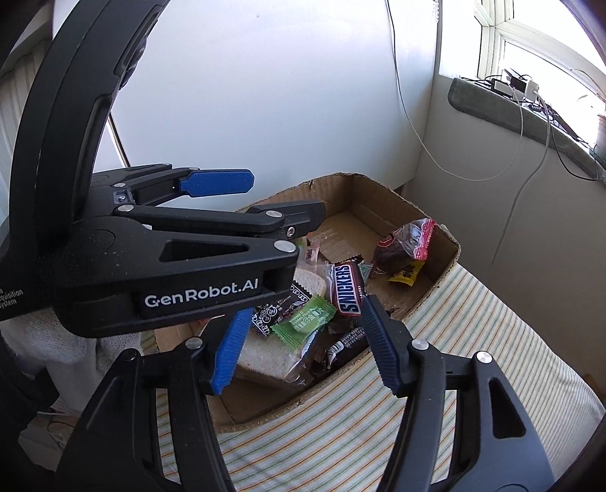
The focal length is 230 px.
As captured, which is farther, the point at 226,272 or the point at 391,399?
the point at 391,399

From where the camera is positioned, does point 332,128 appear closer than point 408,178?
Yes

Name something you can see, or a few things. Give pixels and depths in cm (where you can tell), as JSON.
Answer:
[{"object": "cardboard box", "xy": [446, 260]}, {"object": "wrapped bread slice", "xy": [265, 351], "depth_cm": 15.0}, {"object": "red-edged dark bag", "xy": [403, 246], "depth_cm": 19.5}, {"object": "green packet", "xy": [305, 319], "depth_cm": 16.2}, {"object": "striped cloth", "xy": [483, 321], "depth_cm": 18.5}]

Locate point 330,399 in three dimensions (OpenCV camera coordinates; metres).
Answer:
(0.022, 0.131, 0.156)

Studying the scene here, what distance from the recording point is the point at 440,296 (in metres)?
0.215

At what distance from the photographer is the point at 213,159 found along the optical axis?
0.240 meters

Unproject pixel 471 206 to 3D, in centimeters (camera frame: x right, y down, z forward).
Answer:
(42.0, -8.0, 47.2)

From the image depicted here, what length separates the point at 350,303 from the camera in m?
0.172

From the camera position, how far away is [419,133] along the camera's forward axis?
489mm

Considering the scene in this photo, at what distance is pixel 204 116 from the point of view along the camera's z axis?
204 millimetres

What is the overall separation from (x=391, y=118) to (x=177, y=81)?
15.07 inches

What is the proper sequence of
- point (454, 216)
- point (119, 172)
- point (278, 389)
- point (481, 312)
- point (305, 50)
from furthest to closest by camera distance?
1. point (454, 216)
2. point (305, 50)
3. point (481, 312)
4. point (278, 389)
5. point (119, 172)

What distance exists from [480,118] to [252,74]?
48.0cm

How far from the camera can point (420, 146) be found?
0.525m

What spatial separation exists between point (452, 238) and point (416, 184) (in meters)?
0.482

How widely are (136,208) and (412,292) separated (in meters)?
0.237

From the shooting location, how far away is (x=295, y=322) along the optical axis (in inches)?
6.31

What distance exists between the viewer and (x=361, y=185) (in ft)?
0.888
